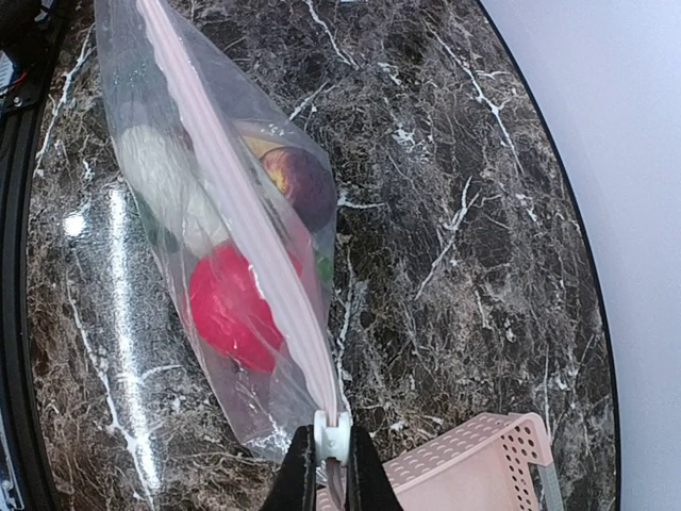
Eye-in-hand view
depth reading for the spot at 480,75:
46.6 cm
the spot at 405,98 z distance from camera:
43.0 cm
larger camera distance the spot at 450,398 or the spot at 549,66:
The spot at 549,66
